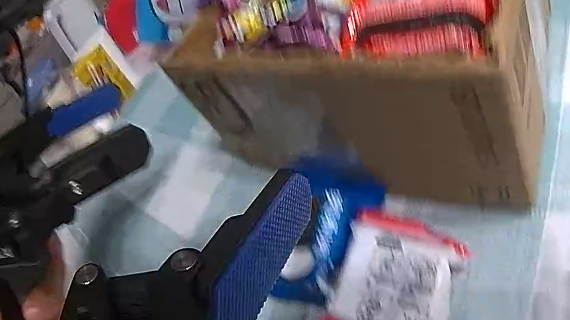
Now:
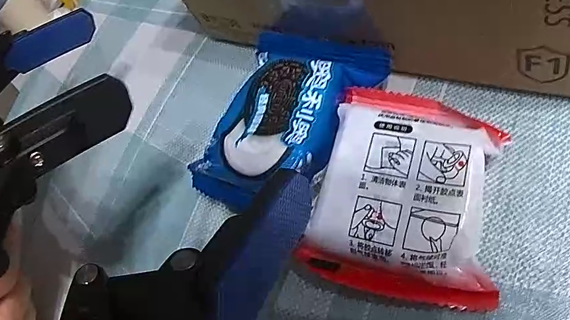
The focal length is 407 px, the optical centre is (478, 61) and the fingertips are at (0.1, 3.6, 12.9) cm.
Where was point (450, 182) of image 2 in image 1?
[424, 283]
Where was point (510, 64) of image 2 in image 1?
[468, 193]
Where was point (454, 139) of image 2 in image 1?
[429, 254]
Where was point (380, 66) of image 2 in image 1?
[377, 189]
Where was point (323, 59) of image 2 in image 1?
[334, 187]
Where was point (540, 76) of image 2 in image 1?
[491, 199]
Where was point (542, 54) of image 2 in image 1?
[488, 187]
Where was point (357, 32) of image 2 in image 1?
[357, 171]
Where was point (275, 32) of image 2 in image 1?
[295, 164]
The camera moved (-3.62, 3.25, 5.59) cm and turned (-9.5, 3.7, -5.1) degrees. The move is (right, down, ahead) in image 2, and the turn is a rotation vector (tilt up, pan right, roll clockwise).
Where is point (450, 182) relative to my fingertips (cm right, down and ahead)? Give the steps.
Same point in image 1: (424, 283)
Lens distortion: too large to triangulate
Depth by eye ≈ 12.9 cm
Right of the camera ≈ -0.9 cm
Down from the camera ≈ 4.0 cm
From the fingertips = (right, down, depth) - fingertips = (-0.9, 4.0, 12.9) - (0.1, 3.6, 12.9) = (-1.0, 0.4, 0.0) cm
Between the fingers? yes
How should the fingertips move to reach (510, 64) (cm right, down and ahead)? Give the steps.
Same point in image 1: (468, 193)
Lens distortion: small
Without the rotation = (468, 193) rotated by (9.5, -3.7, 5.1) degrees = (434, 120)
Disparity in x = 434 - 510 = -76 px
Pixels from centre = 434 - 478 = -44 px
Depth = (focal length * move right - pixels from centre * move ahead) / disparity = (407 * (-3.62) - (-44) * 5.59) / (-76) = (-1473.34 - (-245.96)) / (-76) = -1227.38 / (-76) = 16.1 cm
Right of the camera = (x - centre x) * depth / focal length = (510 - 478) * 16.1 / 407 = 1.3 cm
Down from the camera = (y - centre y) * depth / focal length = (64 - 61) * 16.1 / 407 = 0.1 cm
From the fingertips = (right, down, depth) - fingertips = (1.3, 0.1, 16.1) - (0.1, 3.6, 12.9) = (1.2, -3.5, 3.2) cm
Between the fingers? no
